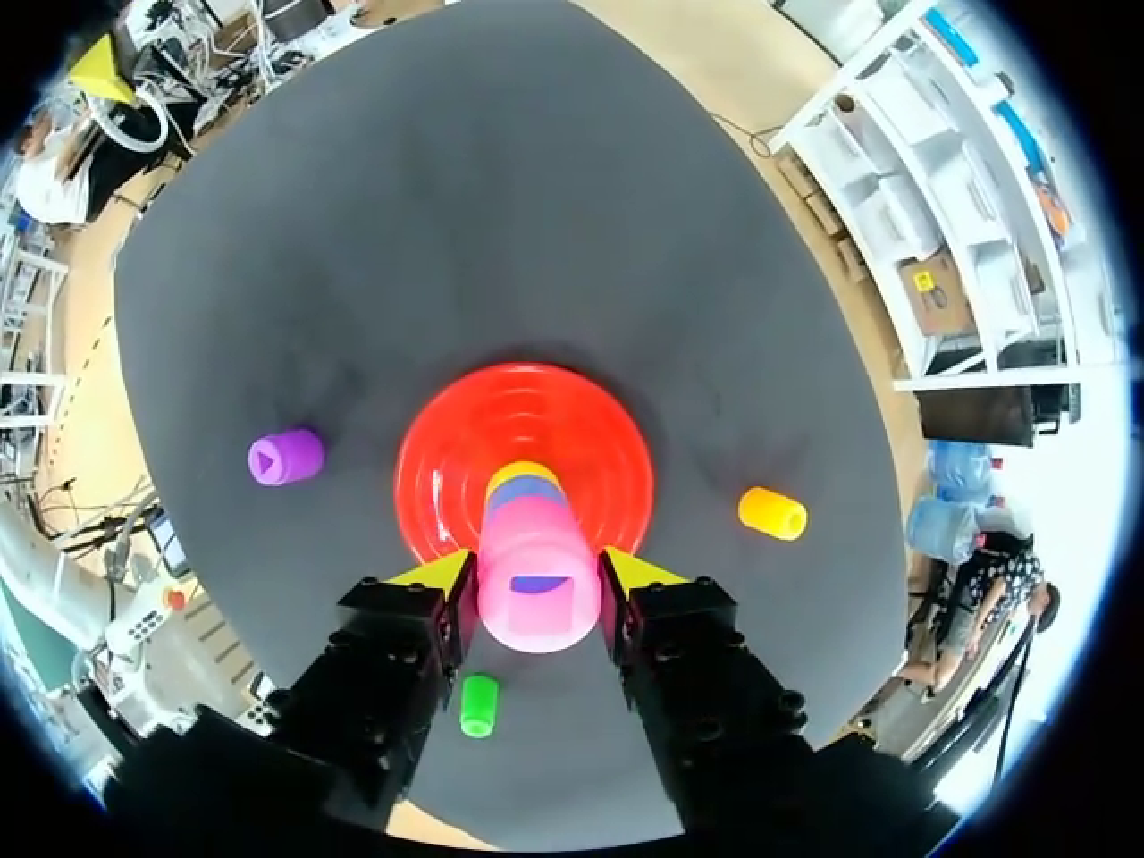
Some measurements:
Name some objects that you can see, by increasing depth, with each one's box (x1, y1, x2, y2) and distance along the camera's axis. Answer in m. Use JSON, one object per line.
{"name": "purple cup", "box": [248, 429, 325, 486], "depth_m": 0.198}
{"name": "red plate", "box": [393, 363, 654, 563], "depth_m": 0.226}
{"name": "yellow cup", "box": [738, 486, 808, 542], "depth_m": 0.227}
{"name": "cardboard box", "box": [804, 191, 845, 238], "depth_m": 0.981}
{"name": "cardboard box", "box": [835, 238, 871, 282], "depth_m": 0.989}
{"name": "cardboard box", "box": [776, 154, 819, 198], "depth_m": 0.991}

